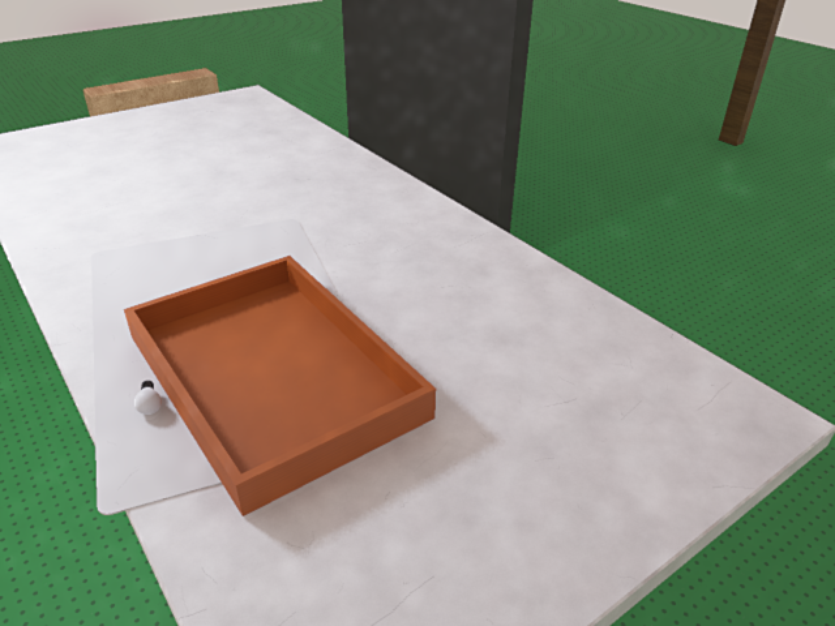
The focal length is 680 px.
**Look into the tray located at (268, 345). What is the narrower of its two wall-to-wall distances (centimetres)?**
18.2

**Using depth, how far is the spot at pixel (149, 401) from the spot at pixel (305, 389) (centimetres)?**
14.7

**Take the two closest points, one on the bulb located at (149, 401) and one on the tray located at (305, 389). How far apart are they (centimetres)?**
0.8

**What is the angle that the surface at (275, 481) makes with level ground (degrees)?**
90

